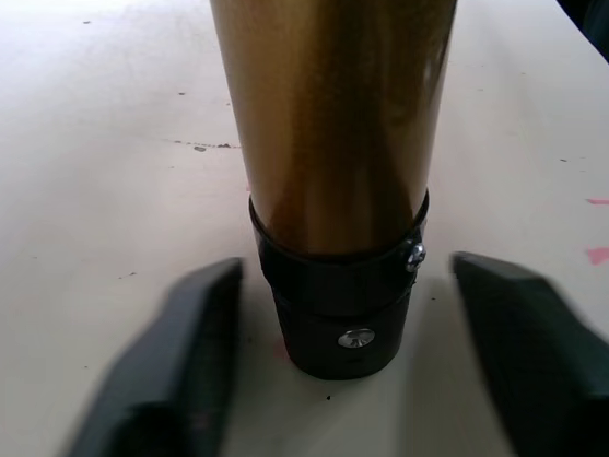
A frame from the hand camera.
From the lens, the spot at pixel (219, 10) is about 5.0 cm away.
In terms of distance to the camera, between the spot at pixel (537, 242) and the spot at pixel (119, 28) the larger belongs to the spot at pixel (119, 28).
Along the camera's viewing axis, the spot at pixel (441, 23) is 5.0 cm out.
